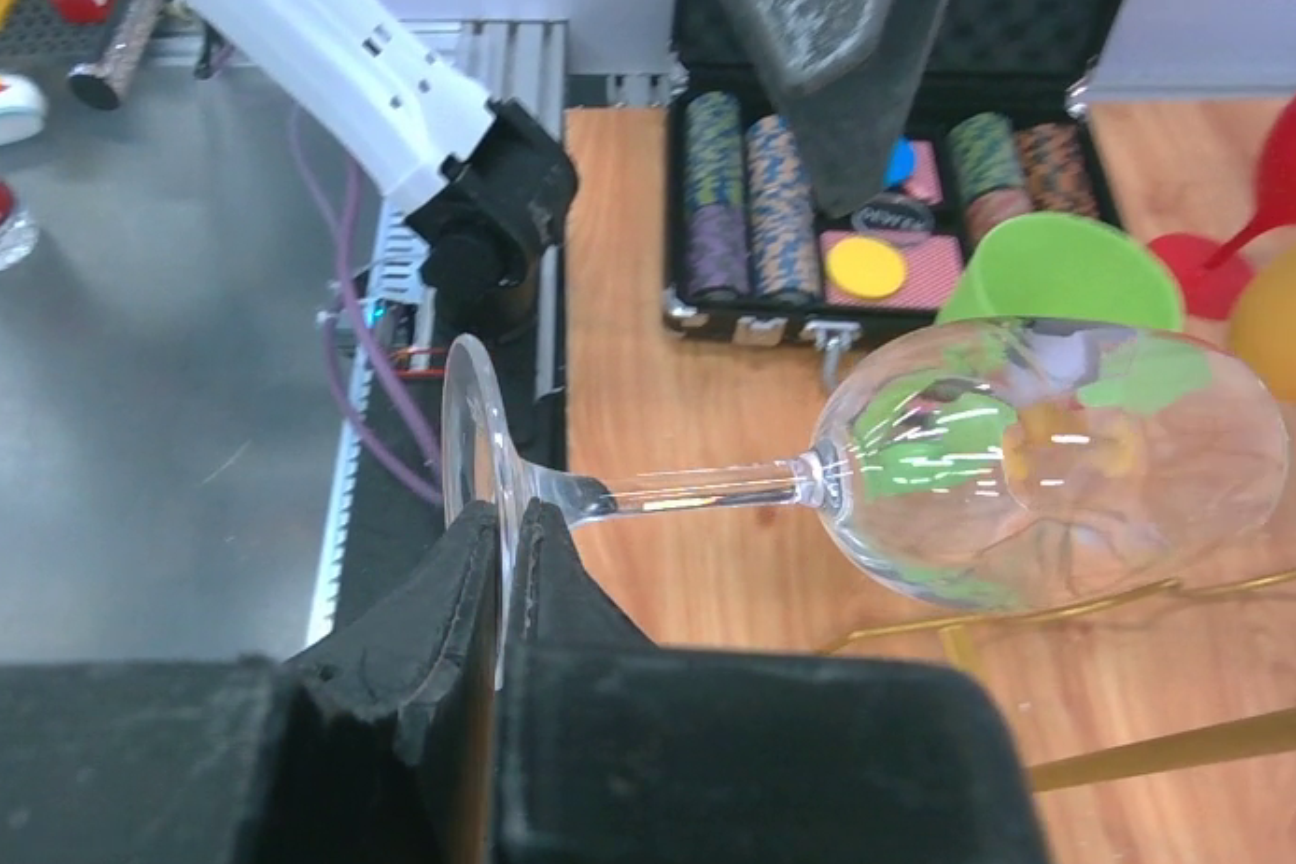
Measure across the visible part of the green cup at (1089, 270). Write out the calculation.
Real span ≈ 8.1 cm
Edges: (968, 266), (1169, 274)
Span in the image = √((1169 - 968)² + (274 - 266)²) = 201 px
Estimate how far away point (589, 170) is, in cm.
60.3
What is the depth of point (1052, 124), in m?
0.55
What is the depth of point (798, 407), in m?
0.50
